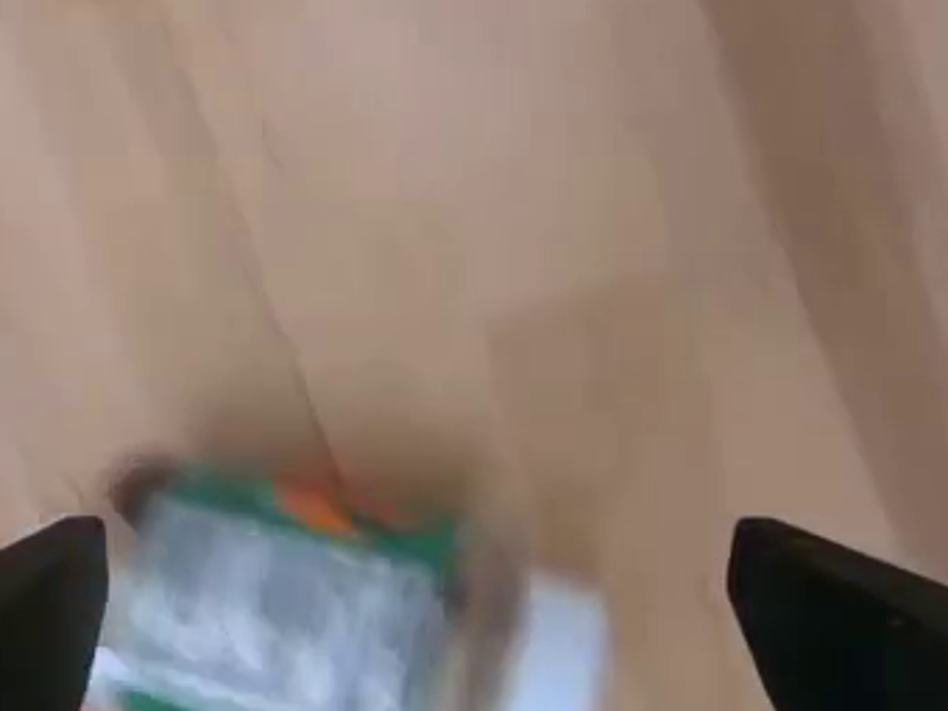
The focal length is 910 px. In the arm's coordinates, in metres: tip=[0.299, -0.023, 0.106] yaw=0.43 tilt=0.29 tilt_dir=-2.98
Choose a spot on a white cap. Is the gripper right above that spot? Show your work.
White cap: at (570, 639)
Where the gripper would land: (521, 345)
Gap right in the picture ≈ 0.018 m
Gap up in the picture ≈ -0.071 m
Picture right, in the arm's axes = (cos(yaw), sin(yaw)) = (cos(0.43), sin(0.43)) = (0.909, 0.417)
Picture up, in the arm's axes = (-sin(yaw), cos(yaw)) = (-0.417, 0.909)
Move = gap right × picture right + gap up × picture up = 0.018 × (0.909, 0.417) + (-0.071) × (-0.417, 0.909) = (0.046, -0.057) m
Target = tip + move = (0.299, -0.023) + (0.046, -0.057) = (0.345, -0.080) m
Distance to move = √(0.046² + (-0.057)²) = 0.073 m
Lined up (within 0.02 m)? 0.073 ≥ 0.02, so no
